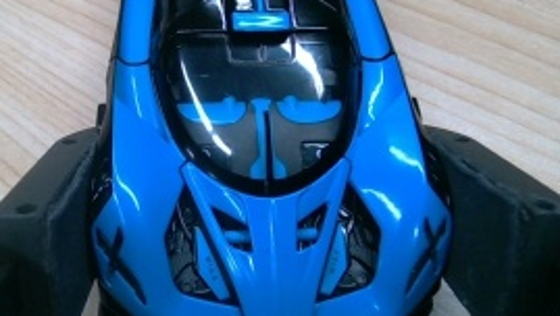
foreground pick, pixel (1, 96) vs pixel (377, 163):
pixel (377, 163)
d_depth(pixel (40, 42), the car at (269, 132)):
0.046 m
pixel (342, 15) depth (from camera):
0.083 m
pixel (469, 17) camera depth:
0.147 m
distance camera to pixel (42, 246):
0.061 m
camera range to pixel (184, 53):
0.076 m
